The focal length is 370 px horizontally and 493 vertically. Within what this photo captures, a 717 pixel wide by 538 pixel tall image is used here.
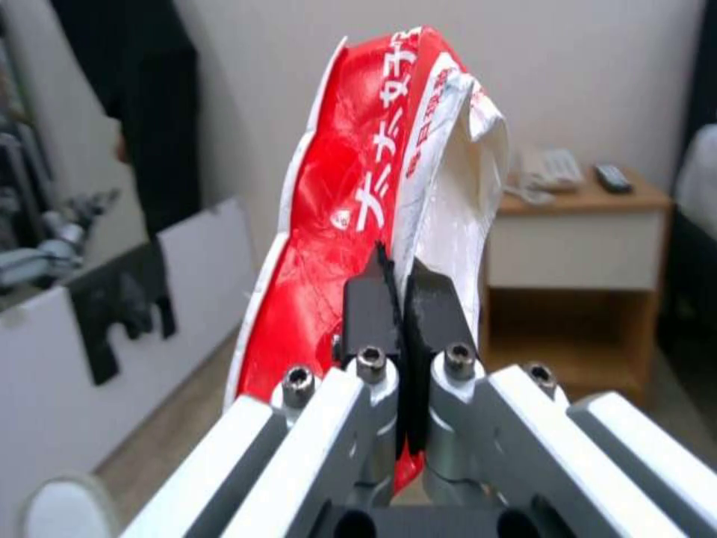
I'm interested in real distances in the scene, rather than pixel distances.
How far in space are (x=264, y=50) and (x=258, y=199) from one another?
43.3 cm

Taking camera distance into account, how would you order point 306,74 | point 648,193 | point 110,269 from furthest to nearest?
point 306,74
point 110,269
point 648,193

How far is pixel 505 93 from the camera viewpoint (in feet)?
3.55

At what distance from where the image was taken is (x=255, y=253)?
63.18 inches

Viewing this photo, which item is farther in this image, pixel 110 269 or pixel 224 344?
pixel 224 344

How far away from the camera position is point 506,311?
3.804 ft

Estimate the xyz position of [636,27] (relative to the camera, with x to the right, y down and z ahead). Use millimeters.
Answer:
(724, -476, 934)

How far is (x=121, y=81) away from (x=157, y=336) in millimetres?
663

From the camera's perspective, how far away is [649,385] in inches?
38.06

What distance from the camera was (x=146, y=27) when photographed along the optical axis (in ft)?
3.99

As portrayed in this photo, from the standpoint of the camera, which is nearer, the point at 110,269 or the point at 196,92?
the point at 110,269

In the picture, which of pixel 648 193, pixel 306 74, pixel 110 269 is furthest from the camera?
pixel 306 74

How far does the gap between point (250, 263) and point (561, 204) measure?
1.21 metres

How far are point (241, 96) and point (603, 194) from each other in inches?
47.87

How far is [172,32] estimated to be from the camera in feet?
4.13

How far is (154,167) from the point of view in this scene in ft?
4.09

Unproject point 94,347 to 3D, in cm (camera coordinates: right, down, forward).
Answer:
(-71.2, 15.5, 97.1)

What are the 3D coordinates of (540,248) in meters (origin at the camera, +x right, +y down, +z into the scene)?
(0.439, -0.041, 0.871)

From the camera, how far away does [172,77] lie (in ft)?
4.09

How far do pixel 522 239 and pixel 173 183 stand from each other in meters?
1.15

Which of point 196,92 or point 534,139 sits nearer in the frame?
point 534,139

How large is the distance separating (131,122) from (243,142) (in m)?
0.38

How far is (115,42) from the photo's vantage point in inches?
47.85
